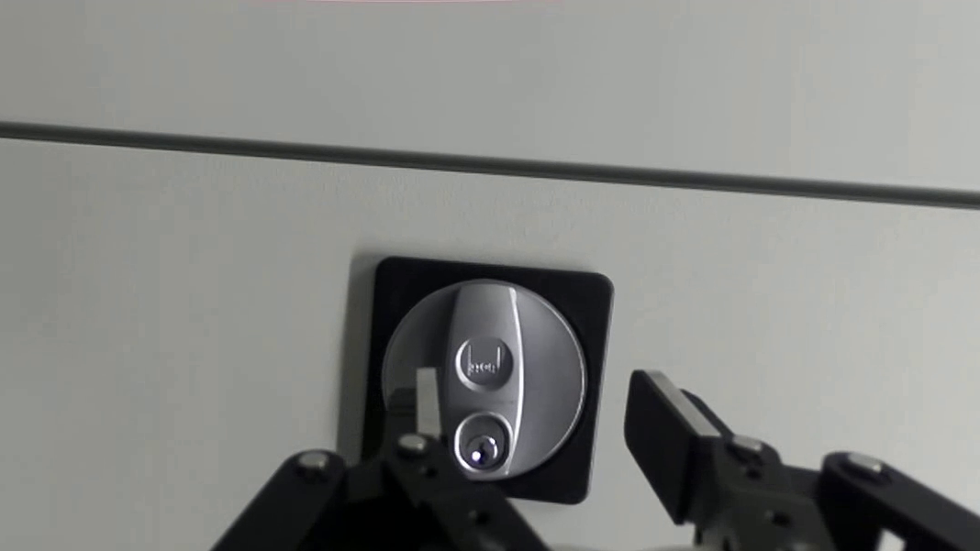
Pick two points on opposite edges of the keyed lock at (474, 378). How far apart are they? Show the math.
True size: about 8.5 cm
Edges: (368, 370), (599, 389)
Apparent size = sqrt((599 - 368)^2 + (389 - 370)^2) = 232 px
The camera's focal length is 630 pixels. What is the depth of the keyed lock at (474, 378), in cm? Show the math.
Distance = focal length * true size / apparent size = 630 * 8.5 / 232 = 23.1 cm
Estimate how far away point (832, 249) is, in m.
0.225
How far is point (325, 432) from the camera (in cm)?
24.3
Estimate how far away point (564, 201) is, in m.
0.227
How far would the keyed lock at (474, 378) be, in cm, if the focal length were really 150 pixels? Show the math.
Distance = focal length * true size / apparent size = 150 * 8.5 / 232 = 5.5 cm
